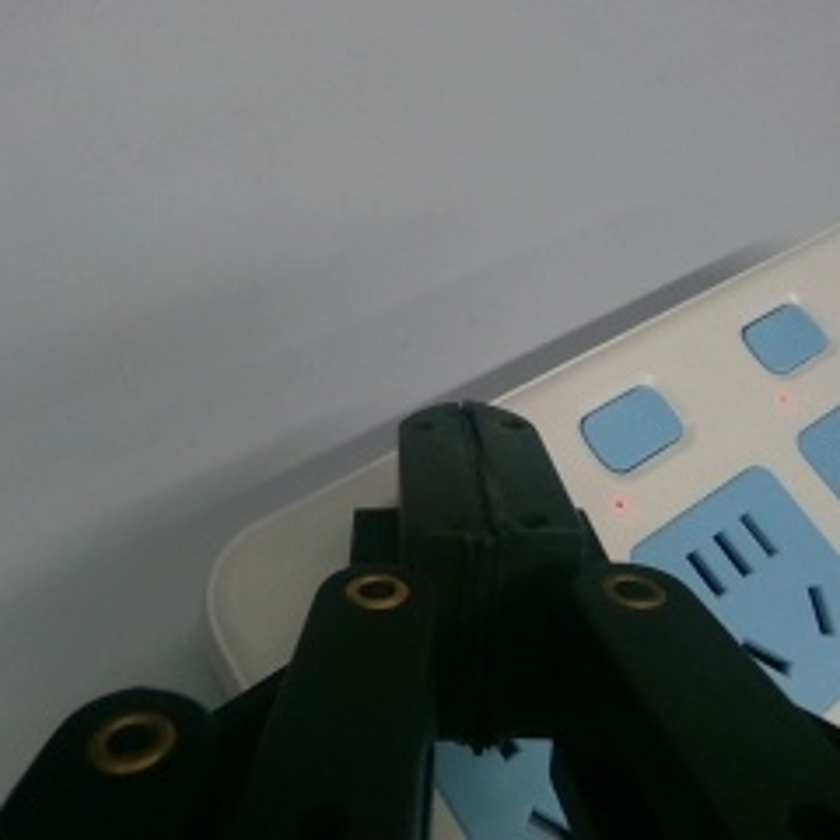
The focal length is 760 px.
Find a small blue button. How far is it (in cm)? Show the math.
Position in the image: (631, 428)
Edges: (614, 399), (648, 456)
Apparent size = √((648 - 614)² + (456 - 399)²) = 66 px
True size ≈ 1.1 cm
Depth = focal length · true size / apparent size = 760 · 1.1 / 66 = 12.7 cm
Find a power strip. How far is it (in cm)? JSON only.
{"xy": [792, 435], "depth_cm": 13.2}
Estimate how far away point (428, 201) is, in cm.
18.0
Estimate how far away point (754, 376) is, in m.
0.137
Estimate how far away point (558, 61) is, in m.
0.213
